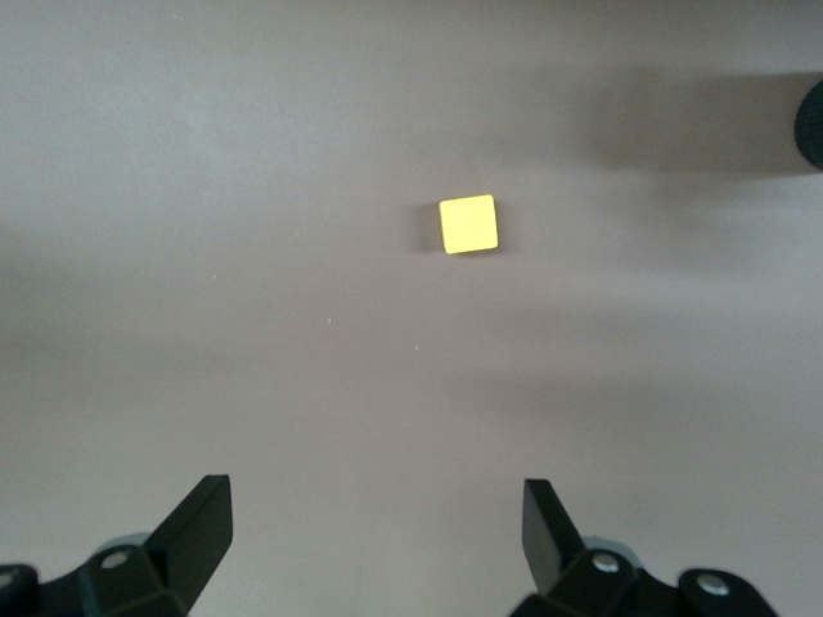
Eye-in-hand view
forward distance from the fingertips along the tool axis to the yellow block near <470, 225>: 320 mm
the yellow block near <470, 225> left/right from fingers: Right 66 mm
